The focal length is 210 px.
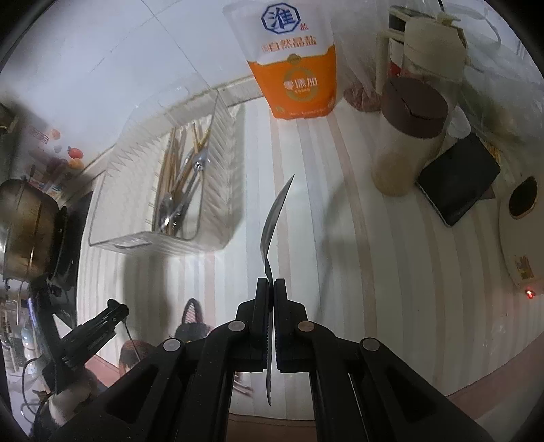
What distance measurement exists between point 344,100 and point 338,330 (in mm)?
309

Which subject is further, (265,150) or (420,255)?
(265,150)

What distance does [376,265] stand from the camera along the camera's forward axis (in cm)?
19.8

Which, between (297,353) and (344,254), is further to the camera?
(344,254)

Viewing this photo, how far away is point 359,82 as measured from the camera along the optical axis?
0.785ft

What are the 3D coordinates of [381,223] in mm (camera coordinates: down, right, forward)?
(-6, 115, 208)

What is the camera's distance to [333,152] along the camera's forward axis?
0.246 metres

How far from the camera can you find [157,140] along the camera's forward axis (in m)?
0.359

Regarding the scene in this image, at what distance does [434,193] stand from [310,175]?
0.153 meters

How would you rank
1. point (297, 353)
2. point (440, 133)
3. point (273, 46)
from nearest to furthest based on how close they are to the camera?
point (297, 353) → point (440, 133) → point (273, 46)

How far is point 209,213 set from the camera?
21.6cm

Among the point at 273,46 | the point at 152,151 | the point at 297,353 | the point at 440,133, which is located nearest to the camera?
the point at 297,353

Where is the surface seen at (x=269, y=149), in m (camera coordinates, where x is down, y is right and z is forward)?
(-0.108, -0.007, 0.274)

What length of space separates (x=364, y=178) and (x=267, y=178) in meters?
0.119

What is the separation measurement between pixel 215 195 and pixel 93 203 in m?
0.437

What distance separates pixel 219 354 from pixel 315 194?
0.205 metres

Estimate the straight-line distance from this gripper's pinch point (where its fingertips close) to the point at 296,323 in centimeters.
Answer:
4.9

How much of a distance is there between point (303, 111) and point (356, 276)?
226 mm

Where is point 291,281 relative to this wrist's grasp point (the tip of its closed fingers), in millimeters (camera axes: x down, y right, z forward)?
(18, 16, 89)

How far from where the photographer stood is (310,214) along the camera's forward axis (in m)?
0.232

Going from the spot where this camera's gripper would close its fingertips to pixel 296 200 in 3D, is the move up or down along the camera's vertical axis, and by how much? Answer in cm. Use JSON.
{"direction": "up", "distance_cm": 7.0}

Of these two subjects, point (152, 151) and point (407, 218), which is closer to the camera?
point (407, 218)

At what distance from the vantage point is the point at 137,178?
1.124 ft

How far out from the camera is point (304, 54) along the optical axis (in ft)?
0.613

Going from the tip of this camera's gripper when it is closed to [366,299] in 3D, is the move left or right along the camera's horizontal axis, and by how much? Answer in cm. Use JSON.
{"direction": "right", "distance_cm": 9.1}

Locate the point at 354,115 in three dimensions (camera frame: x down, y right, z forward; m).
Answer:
(-0.160, 0.112, 0.254)

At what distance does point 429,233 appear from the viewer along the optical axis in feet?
0.618
